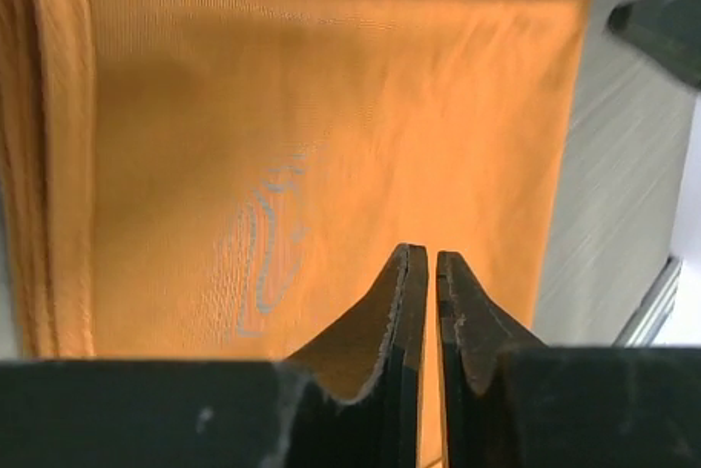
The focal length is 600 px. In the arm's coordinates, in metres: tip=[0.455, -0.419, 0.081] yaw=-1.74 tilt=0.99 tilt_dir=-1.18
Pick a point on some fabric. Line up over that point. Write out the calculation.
Fabric: at (223, 140)
Spot straight below the gripper: (278, 195)
Error right in the image ~ -0.017 m
Error up in the image ~ 0.022 m
Image right, in the arm's axes = (cos(yaw), sin(yaw)) = (cos(-1.74), sin(-1.74)) = (-0.168, -0.986)
Image up, in the arm's axes = (-sin(yaw), cos(yaw)) = (0.986, -0.168)
Move = error right * image right + error up * image up = -0.017 * (-0.168, -0.986) + 0.022 * (0.986, -0.168) = (0.025, 0.013) m
New position = tip + move = (0.455, -0.419) + (0.025, 0.013) = (0.480, -0.406) m
Distance to move = sqrt(0.025**2 + 0.013**2) = 0.028 m
Lined up before the move (within 0.02 m)? 0.028 >= 0.02, so no
